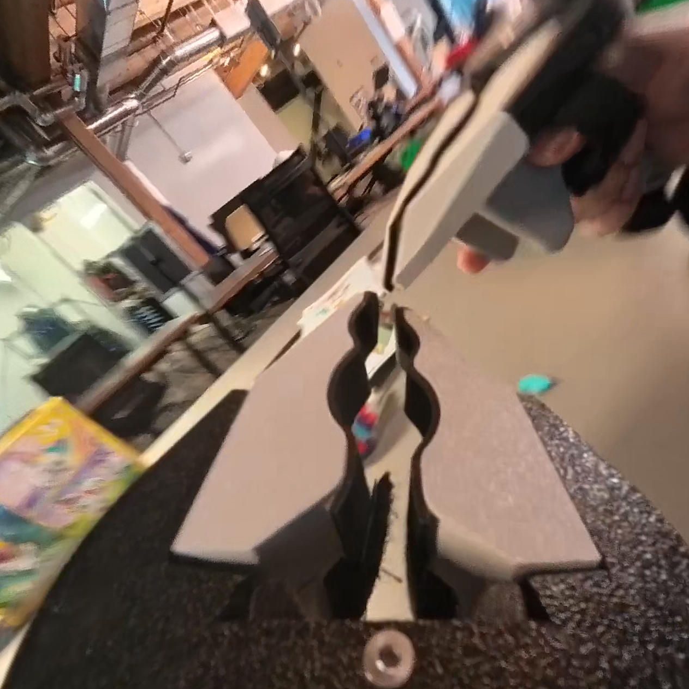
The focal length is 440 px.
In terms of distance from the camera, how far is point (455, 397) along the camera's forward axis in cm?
9.2

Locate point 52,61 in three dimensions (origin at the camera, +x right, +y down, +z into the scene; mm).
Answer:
(-2671, -2616, 4448)

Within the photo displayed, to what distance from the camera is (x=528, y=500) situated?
0.227 ft

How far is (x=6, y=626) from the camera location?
476mm

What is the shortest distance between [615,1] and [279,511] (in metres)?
0.178

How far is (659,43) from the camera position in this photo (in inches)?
6.82

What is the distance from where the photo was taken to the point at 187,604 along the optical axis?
0.060m

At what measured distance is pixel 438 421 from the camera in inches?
3.40

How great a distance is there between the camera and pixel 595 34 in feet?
0.441

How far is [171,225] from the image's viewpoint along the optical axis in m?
5.083

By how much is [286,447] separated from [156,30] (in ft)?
21.247

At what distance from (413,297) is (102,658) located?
43.4 centimetres

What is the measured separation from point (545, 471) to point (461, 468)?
0.015m

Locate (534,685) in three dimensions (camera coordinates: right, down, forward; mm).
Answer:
(21, 37, 45)

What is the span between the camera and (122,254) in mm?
2139

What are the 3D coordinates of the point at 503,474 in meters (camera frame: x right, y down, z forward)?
(0.028, 0.023, 0.074)
